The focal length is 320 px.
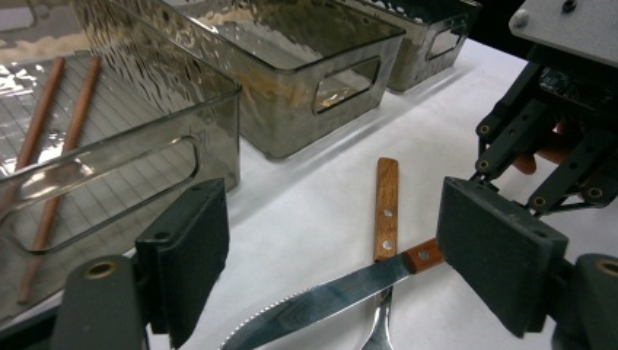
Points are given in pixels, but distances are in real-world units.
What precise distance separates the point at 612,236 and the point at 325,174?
0.728ft

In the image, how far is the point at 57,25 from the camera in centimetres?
30.2

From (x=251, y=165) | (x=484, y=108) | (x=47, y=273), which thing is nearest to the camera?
(x=47, y=273)

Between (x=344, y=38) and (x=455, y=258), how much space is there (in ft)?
0.93

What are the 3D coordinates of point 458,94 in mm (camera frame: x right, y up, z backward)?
(177, 97, -374)

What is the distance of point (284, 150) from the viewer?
0.800ft

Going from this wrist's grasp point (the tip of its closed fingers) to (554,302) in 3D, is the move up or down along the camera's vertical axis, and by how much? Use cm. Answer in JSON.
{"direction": "down", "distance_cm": 2.0}

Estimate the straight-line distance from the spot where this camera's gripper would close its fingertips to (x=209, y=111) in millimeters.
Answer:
87

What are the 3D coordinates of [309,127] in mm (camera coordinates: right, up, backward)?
(1, 38, -249)

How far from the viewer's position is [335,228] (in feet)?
0.69

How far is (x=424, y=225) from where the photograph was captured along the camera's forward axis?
0.22 metres

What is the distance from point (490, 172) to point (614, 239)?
0.14 meters

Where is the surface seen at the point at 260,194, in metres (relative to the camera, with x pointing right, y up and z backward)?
(-0.034, -0.013, -0.221)

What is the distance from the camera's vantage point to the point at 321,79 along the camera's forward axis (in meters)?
0.22

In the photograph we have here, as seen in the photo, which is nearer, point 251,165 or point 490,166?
point 490,166

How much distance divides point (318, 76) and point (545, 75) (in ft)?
0.44

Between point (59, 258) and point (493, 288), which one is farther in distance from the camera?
point (59, 258)

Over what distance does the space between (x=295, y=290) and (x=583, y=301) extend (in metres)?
0.14

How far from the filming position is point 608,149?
151 mm

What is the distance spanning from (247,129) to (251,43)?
0.659ft

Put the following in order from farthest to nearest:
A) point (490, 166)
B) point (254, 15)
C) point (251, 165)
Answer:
1. point (254, 15)
2. point (251, 165)
3. point (490, 166)

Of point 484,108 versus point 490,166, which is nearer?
point 490,166

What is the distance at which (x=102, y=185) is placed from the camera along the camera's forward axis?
204 mm

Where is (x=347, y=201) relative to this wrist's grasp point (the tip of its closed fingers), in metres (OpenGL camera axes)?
(0.018, -0.012, -0.114)

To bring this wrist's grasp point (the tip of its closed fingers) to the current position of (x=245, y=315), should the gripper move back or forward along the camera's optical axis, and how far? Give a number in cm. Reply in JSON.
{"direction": "forward", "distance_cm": 4.7}

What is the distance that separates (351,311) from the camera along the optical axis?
170mm

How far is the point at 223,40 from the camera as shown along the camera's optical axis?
0.22 metres
